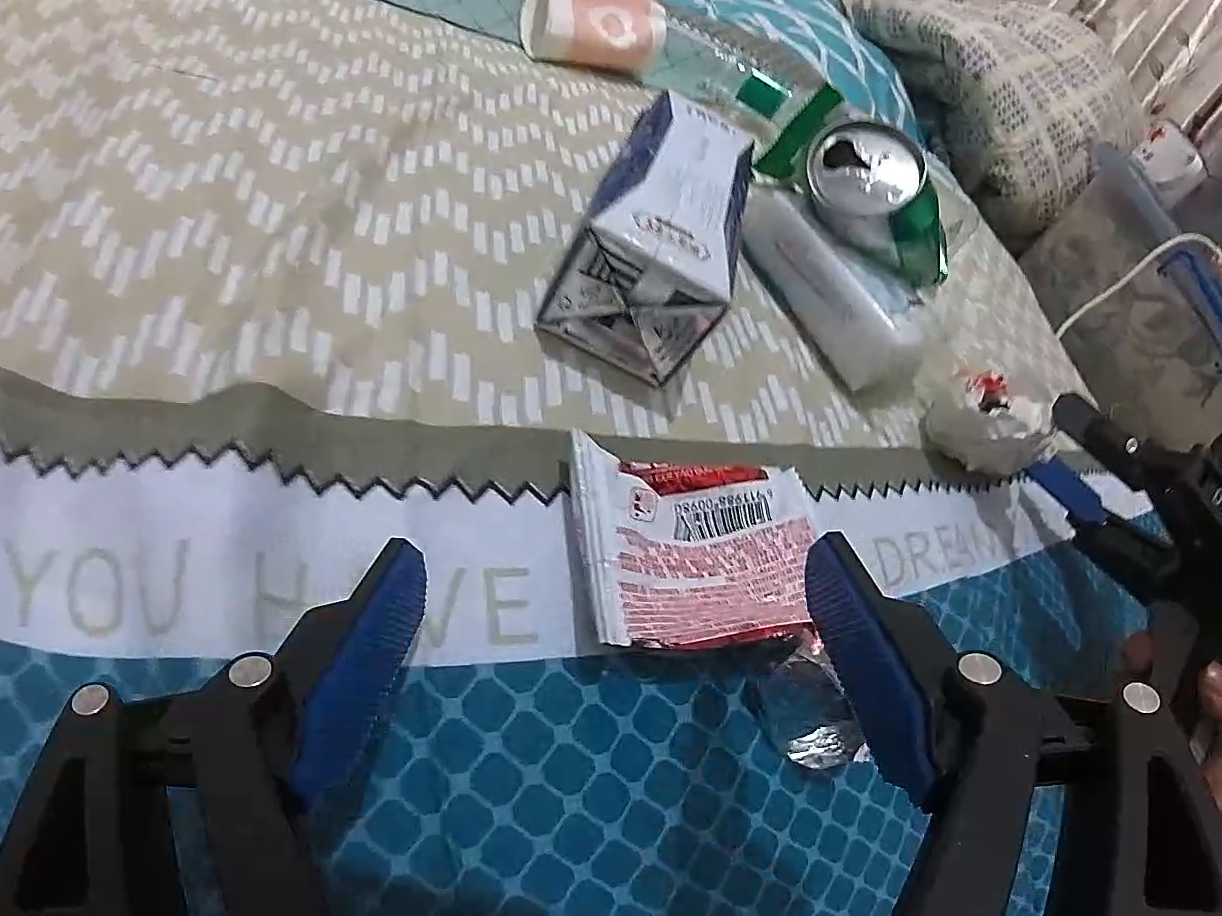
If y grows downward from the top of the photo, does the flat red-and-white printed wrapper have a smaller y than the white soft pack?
no

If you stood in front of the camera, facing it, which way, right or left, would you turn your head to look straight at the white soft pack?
left

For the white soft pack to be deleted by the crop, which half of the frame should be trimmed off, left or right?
right

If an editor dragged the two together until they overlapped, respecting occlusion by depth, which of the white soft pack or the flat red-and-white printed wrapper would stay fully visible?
the flat red-and-white printed wrapper

